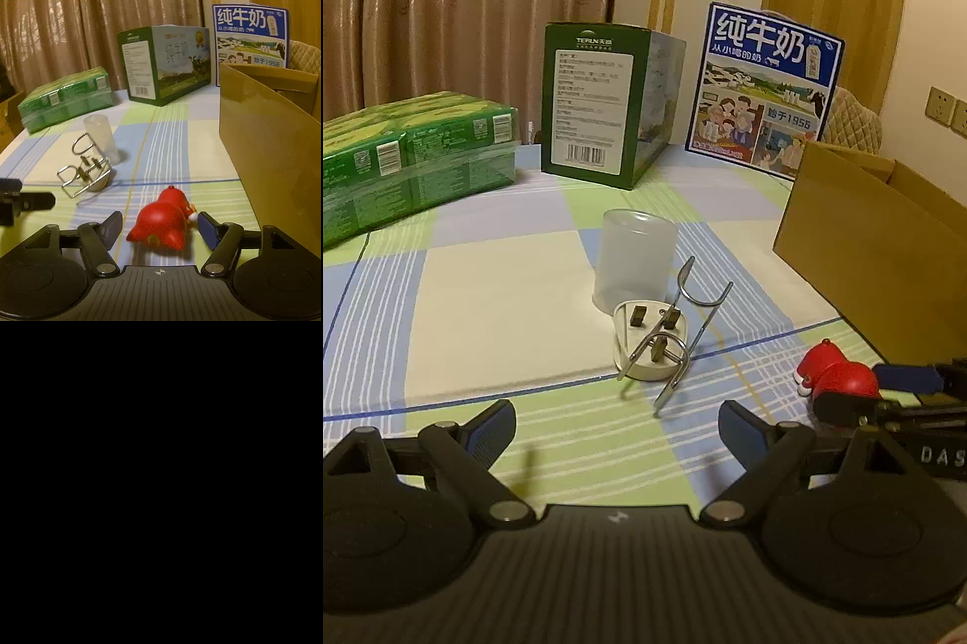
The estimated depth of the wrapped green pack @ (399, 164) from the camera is 11.1 inches.
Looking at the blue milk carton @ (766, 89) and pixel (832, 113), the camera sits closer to the blue milk carton @ (766, 89).
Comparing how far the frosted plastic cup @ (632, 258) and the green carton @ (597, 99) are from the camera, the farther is the green carton.
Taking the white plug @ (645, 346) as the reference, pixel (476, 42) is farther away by 26.3 inches.
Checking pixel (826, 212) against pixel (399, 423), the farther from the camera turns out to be pixel (826, 212).
